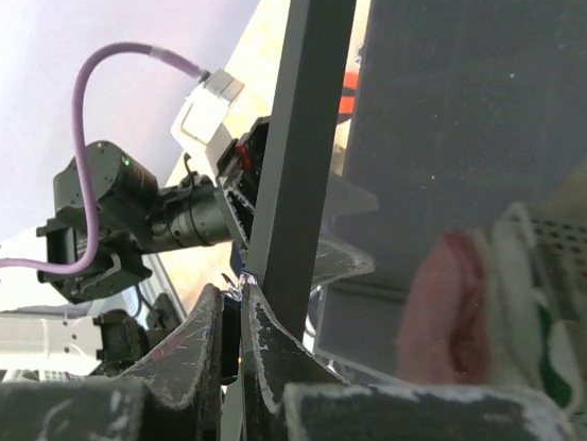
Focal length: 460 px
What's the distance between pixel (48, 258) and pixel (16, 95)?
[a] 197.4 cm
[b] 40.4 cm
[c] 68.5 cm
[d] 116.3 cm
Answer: b
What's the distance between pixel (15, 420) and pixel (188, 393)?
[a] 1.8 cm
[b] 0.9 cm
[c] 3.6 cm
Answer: c
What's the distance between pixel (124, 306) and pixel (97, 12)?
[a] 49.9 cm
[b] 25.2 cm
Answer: a
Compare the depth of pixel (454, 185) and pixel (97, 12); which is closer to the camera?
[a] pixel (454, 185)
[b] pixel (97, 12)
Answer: a
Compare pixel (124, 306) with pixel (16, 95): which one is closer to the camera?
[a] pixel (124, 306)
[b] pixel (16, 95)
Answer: b
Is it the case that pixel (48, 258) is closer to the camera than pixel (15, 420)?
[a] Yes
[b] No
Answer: b
